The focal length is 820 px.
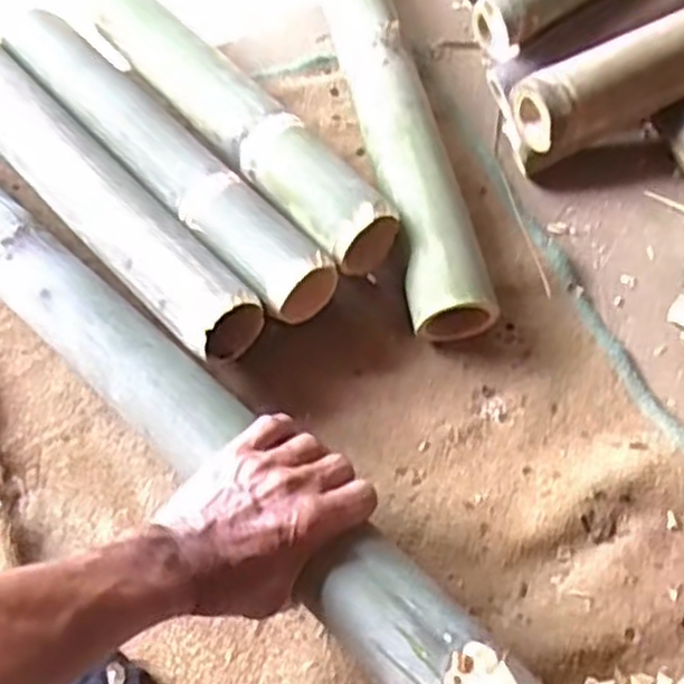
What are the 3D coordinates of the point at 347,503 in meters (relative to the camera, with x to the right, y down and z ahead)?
(0.003, 0.101, 0.519)

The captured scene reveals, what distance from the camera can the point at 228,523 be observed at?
49.2 cm

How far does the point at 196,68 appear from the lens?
0.731 m

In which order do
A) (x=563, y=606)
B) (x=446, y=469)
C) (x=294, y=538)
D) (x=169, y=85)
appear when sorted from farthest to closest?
(x=169, y=85) → (x=446, y=469) → (x=563, y=606) → (x=294, y=538)

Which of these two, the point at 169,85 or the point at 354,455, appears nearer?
the point at 354,455

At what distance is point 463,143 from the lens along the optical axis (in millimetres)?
786

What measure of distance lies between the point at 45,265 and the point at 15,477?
0.541 ft

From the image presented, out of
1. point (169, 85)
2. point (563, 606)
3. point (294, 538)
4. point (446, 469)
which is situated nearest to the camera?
point (294, 538)

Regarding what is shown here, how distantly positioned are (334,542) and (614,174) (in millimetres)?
457

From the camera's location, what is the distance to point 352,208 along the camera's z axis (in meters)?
0.647

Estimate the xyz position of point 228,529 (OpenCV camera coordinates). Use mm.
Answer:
(-67, 111, 490)

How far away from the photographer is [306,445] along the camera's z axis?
54.2 cm

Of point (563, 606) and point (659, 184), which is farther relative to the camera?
point (659, 184)

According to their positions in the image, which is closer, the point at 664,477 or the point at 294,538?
the point at 294,538

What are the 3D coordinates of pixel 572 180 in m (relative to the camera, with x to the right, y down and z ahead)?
(0.214, -0.150, 0.767)

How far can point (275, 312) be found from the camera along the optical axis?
63.6cm

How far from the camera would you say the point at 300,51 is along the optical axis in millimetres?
838

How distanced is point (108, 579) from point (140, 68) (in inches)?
20.54

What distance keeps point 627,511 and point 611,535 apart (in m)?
0.021

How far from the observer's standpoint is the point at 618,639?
1.863 feet

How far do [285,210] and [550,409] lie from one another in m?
0.267

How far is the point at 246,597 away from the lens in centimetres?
49.7

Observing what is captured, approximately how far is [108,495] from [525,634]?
0.321 m
